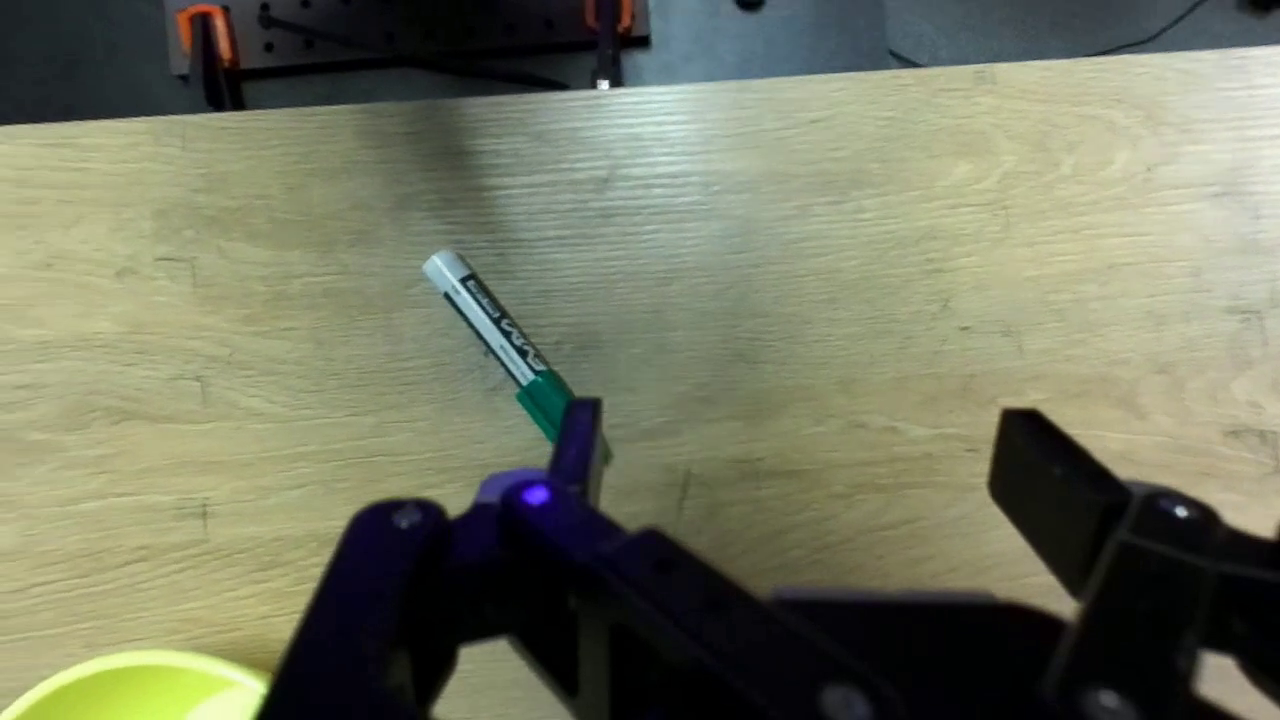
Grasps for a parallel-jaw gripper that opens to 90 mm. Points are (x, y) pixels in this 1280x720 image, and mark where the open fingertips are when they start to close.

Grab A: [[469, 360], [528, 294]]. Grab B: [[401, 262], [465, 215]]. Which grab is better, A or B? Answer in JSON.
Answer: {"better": "A", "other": "slips"}

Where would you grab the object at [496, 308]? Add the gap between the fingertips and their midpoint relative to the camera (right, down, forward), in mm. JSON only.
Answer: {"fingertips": [[472, 359], [536, 312]], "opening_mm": 39, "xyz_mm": [-69, -13, 363]}

